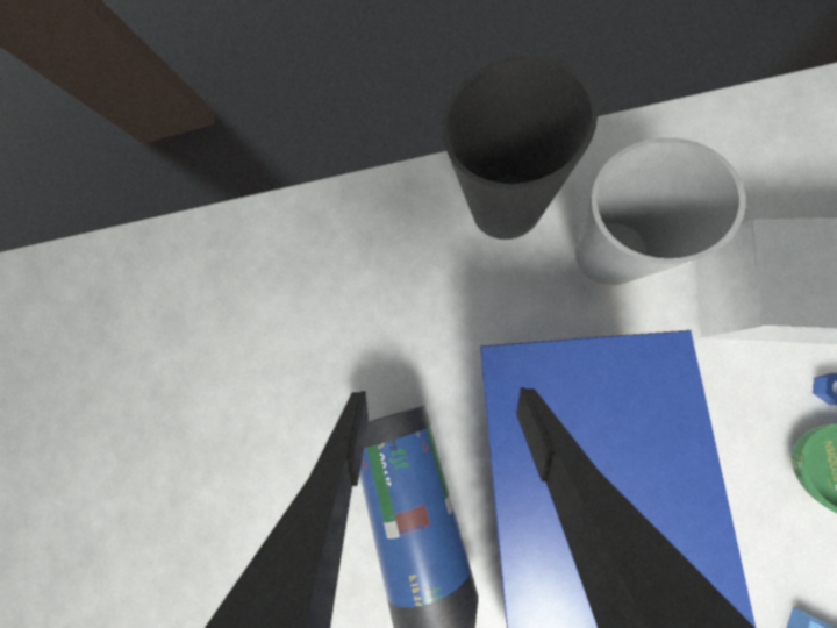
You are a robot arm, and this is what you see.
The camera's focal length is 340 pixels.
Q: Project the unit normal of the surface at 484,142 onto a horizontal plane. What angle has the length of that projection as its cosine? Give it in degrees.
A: 7
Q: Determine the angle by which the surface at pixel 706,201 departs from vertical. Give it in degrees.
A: 8
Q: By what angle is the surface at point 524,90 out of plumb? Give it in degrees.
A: 8
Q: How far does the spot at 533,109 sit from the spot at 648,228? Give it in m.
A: 0.126
